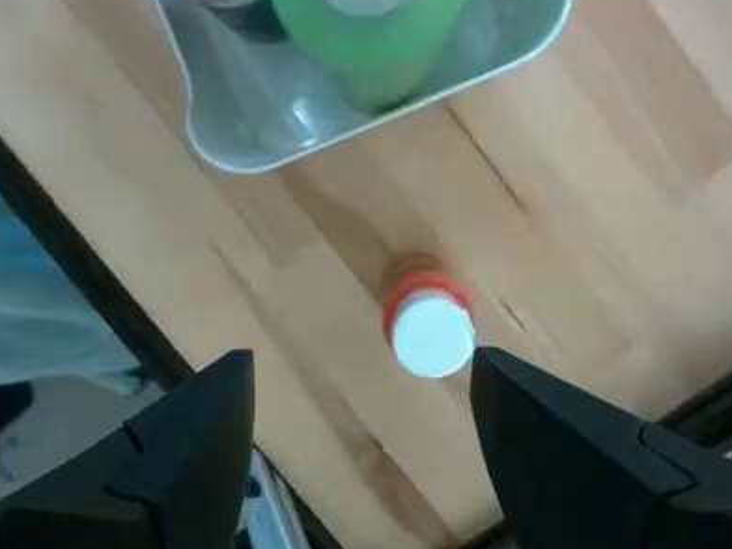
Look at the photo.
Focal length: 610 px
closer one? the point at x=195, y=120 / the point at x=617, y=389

Weighing the point at x=195, y=120 against the point at x=617, y=389 for camera distance, the nearer is the point at x=195, y=120.

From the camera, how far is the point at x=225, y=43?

In camera coordinates, the point at x=225, y=43 has a depth of 0.277 m.

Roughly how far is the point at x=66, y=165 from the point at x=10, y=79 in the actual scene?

A straight line from the point at x=66, y=165 to the point at x=10, y=79 would be 0.050 m long.

